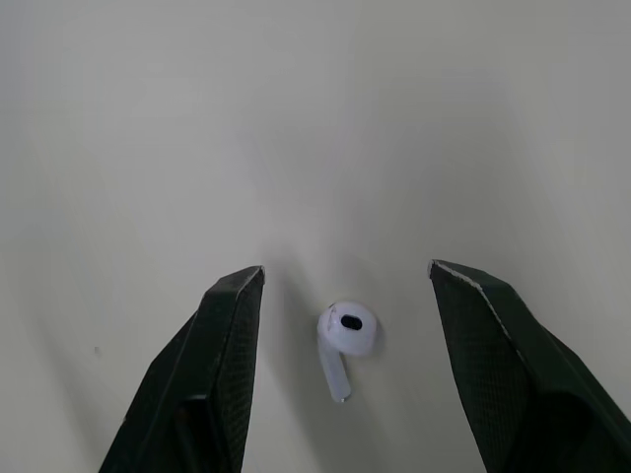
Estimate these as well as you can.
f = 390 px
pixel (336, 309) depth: 12 centimetres
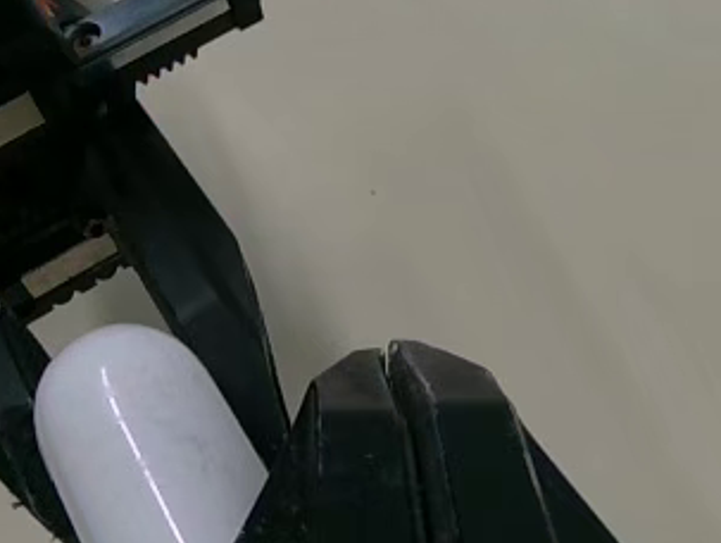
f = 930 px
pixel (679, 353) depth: 27 centimetres
